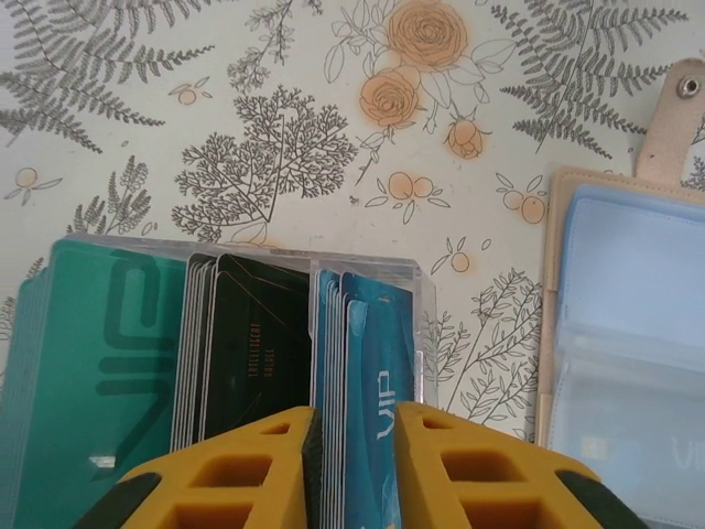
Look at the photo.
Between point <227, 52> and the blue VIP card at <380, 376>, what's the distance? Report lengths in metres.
0.159
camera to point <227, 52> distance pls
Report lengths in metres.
0.197
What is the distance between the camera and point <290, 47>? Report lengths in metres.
0.200
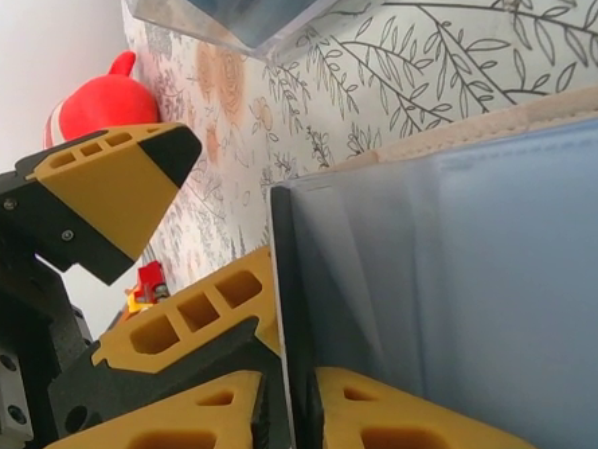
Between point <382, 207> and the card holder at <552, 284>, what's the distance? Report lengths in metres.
0.040
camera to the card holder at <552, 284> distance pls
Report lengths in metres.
0.074
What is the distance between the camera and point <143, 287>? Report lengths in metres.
0.539
